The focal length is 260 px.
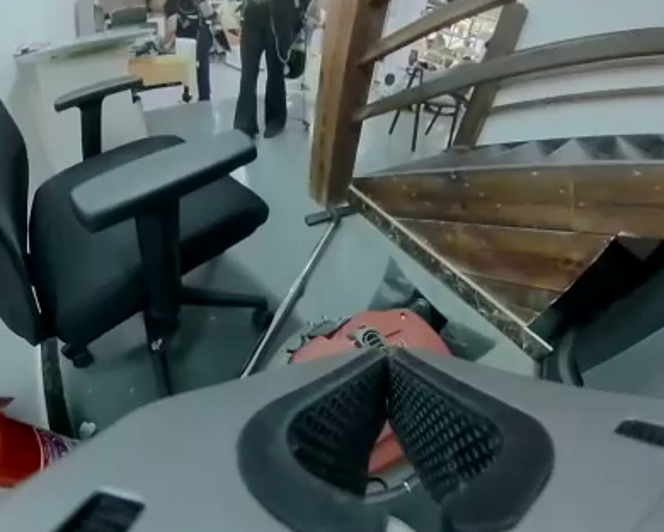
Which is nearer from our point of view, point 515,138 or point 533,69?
point 533,69

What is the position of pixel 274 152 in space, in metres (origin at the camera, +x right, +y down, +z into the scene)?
(-0.414, -0.765, 1.677)

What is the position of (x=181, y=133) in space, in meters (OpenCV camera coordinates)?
(-1.251, -0.994, 1.809)

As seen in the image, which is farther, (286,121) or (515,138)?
(286,121)

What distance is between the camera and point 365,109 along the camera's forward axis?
866mm

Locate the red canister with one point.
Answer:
(354, 341)

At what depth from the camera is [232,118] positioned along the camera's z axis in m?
2.06

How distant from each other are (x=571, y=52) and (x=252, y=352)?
1182 mm

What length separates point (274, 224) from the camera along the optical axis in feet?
4.00

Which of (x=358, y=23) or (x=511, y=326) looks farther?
(x=511, y=326)

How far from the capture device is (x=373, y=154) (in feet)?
6.01

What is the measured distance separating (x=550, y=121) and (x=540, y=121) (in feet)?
0.26

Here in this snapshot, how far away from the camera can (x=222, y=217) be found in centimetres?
50.0

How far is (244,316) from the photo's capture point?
0.92m

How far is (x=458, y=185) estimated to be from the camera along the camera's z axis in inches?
30.88

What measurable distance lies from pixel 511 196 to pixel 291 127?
1.89 metres

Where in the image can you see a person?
[271, 14]

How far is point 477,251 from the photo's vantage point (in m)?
0.84

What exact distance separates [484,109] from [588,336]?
6.107 ft
